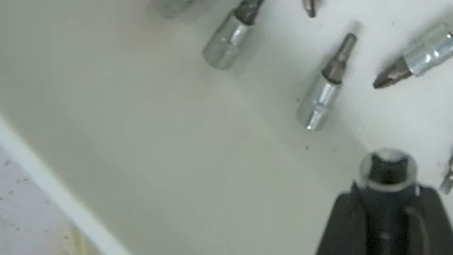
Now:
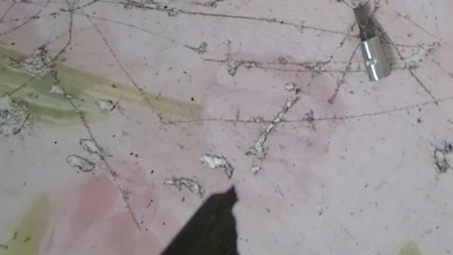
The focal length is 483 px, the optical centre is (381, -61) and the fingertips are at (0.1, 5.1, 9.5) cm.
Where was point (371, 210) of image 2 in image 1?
[22, 188]
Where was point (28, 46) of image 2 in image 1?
out of view
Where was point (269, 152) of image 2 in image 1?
out of view
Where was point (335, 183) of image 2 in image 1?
out of view
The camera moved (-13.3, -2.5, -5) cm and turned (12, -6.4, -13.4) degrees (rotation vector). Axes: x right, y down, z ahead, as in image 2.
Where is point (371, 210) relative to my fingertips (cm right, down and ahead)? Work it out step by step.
In image 1: (22, 188)
Lens distortion: small
Corrected for the turn = (22, 188) rotated by (-12, 6.4, 13.4) degrees = (5, 211)
Parallax in x = 5 - 371 = -366 px
Pixels from centre = 5 - 381 = -376 px
Depth = (focal length · move right - pixels from centre · move ahead) / parallax = (483 · (-13.3) - (-376) · (-5)) / (-366) = (-6423.9 - 1880) / (-366) = -8303.9 / (-366) = 22.7 cm
Right of the camera ≈ -0.5 cm
Down from the camera ≈ 11.8 cm
From the fingertips = (right, down, depth) - fingertips = (-0.5, 11.8, 22.7) - (0.1, 5.1, 9.5) = (-0.6, 6.7, 13.2) cm
Would the fingertips close on that exact spot? no
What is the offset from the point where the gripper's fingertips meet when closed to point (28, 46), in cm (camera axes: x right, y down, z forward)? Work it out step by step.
In image 1: out of view, so can't triangulate
Depth ≈ 25.4 cm
Right of the camera ≈ -18.6 cm
Down from the camera ≈ 5.2 cm
From the fingertips = (right, down, depth) - fingertips = (-18.6, 5.2, 25.4) - (0.1, 5.1, 9.5) = (-18.7, 0.1, 15.9) cm
Would the fingertips close on that exact spot? no
